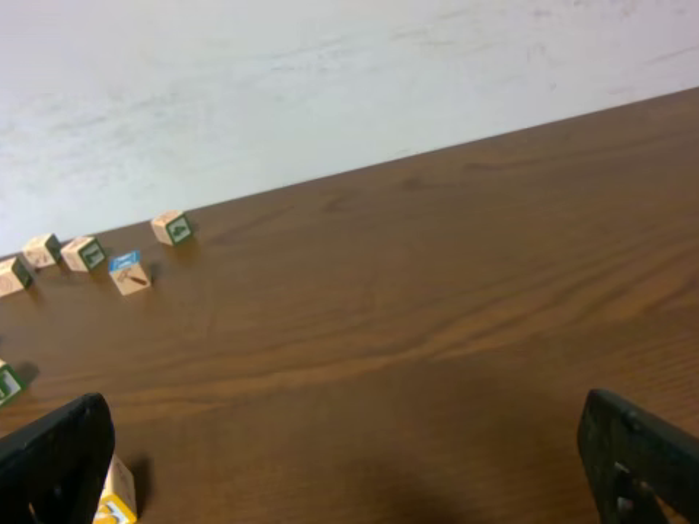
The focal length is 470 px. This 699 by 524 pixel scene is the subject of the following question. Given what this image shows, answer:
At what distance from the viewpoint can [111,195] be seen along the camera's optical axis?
1.932 ft

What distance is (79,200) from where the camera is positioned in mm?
589

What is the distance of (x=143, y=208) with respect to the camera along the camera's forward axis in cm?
60.3

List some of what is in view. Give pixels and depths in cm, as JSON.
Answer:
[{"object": "yellow-marked cube", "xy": [115, 492], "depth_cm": 25.2}]

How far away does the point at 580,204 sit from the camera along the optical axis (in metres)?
0.434

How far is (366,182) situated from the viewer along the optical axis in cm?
57.2

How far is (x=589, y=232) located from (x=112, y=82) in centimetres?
51.0

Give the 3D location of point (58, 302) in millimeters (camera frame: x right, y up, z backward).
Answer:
(-305, -42, -485)

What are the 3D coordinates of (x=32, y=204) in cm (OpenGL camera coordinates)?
(-40.3, 7.3, -58.6)

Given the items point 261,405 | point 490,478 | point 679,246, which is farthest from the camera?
point 679,246

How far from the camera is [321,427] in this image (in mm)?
290

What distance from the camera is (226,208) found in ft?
1.957

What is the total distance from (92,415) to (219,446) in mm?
226

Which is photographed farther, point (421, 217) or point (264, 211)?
point (264, 211)

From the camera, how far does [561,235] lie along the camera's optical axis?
40.2 cm

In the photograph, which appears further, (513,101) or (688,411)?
(513,101)

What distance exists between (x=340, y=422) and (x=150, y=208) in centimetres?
43.6

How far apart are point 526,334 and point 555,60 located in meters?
0.394
